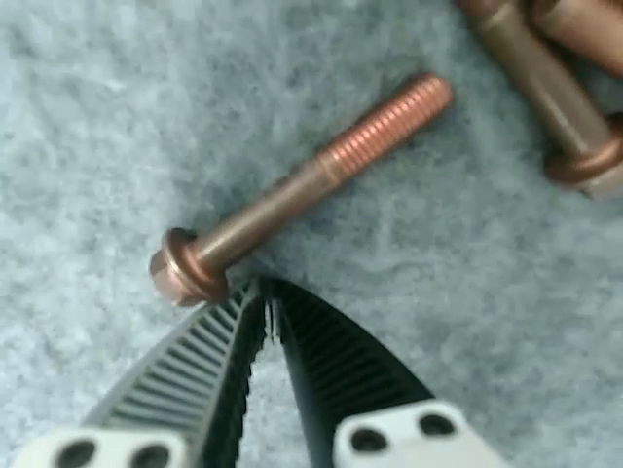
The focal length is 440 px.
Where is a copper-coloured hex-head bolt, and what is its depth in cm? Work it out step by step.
Position in the image: (187, 268)
Endpoints: (157, 288), (411, 134)
Size in the image = √((411 - 157)² + (288 - 134)²) = 297 px
Physical size ≈ 7.2 cm
Distance from the camera = focal length · physical size / size in the image = 440 · 7.2 / 297 = 10.7 cm
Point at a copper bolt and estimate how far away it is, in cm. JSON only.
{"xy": [587, 26], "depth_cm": 8.5}
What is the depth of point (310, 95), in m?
0.100
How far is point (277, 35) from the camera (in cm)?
9.5
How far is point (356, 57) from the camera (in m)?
0.097
